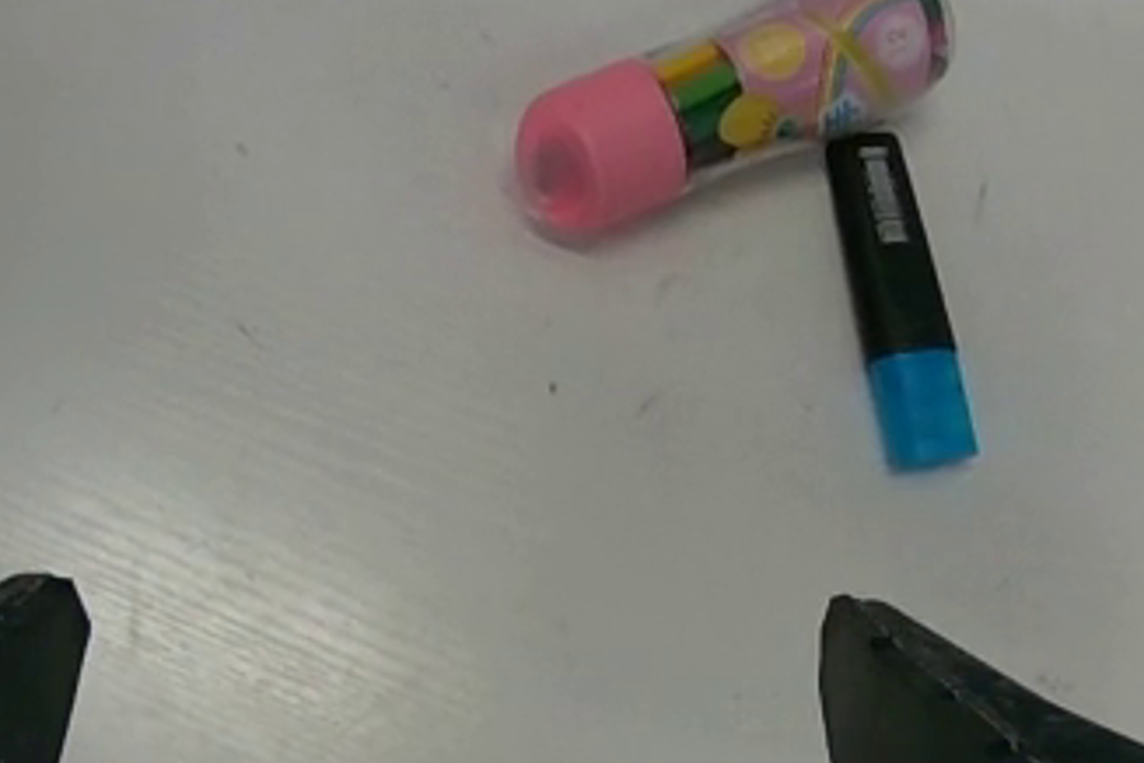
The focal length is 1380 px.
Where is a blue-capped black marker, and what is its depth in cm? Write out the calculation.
Position in the image: (904, 327)
Edge pixels: (861, 137), (935, 468)
Apparent size = sqrt((935 - 861)^2 + (468 - 137)^2) = 339 px
Physical size ≈ 10.4 cm
Distance = focal length * physical size / apparent size = 1380 * 10.4 / 339 = 42.3 cm
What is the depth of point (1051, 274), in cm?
43.4
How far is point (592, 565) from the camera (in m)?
0.389
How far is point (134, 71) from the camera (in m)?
0.401
